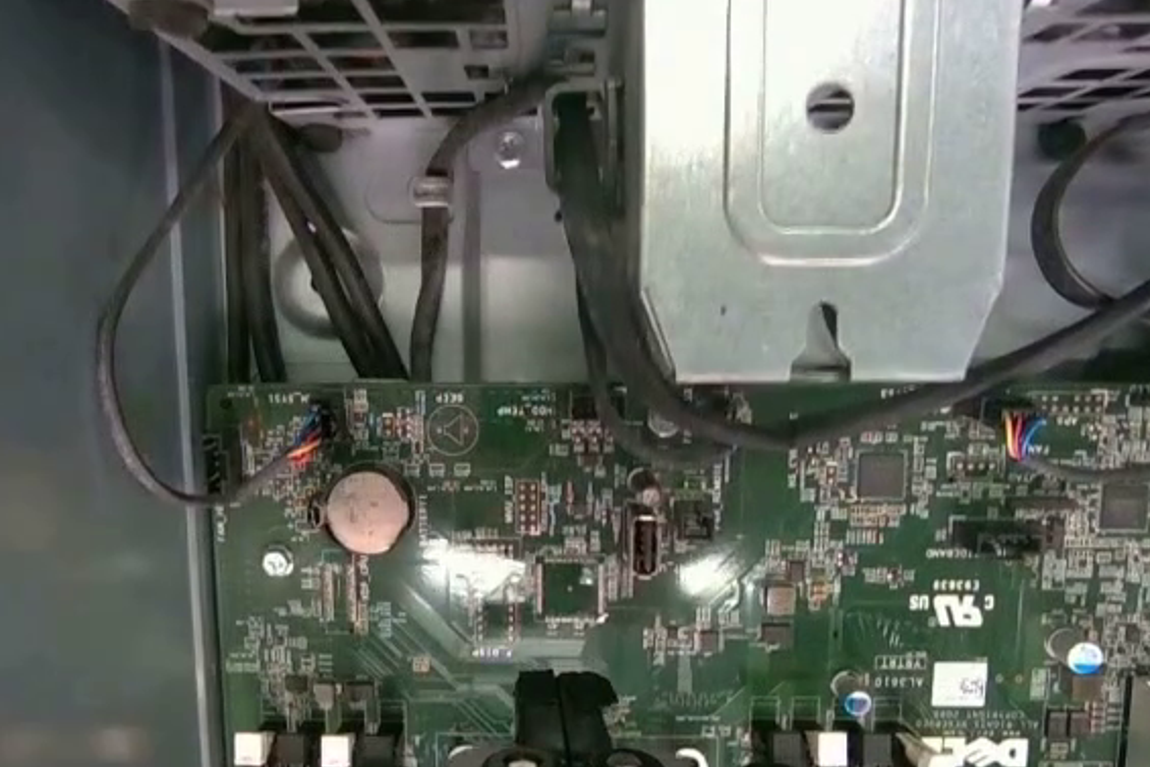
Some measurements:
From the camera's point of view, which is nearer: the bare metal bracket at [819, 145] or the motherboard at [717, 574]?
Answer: the bare metal bracket
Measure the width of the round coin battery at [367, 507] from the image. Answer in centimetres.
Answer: 2.1 centimetres
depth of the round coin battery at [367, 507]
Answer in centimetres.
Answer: 19.1 centimetres
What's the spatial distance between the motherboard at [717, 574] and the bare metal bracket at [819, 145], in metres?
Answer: 0.120 metres
